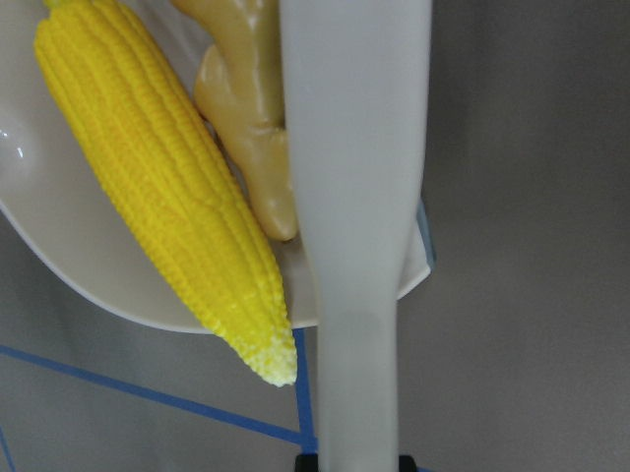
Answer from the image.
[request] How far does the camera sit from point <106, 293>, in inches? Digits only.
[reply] 8.2
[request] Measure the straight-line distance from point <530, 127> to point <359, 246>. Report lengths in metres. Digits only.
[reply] 0.104
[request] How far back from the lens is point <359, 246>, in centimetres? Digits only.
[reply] 11.8
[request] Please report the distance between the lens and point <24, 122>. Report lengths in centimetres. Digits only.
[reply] 22.6
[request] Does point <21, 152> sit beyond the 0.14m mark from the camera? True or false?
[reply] true
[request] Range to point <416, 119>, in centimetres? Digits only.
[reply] 11.6
